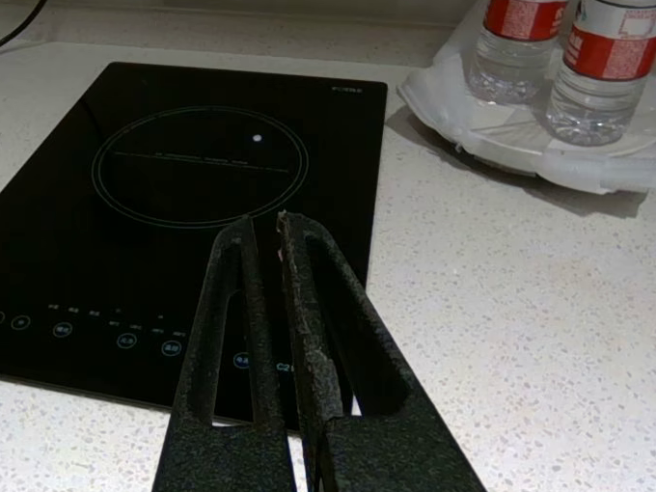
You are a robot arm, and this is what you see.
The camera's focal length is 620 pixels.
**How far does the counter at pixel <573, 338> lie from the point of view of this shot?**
43.8 centimetres.

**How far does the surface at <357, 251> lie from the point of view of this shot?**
47.3 centimetres.

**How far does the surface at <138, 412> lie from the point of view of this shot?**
36.1 centimetres.

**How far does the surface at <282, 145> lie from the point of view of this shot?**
57.6 centimetres.

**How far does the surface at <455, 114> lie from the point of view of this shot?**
56.2 centimetres.

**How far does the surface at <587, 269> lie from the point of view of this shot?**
48.9 centimetres.

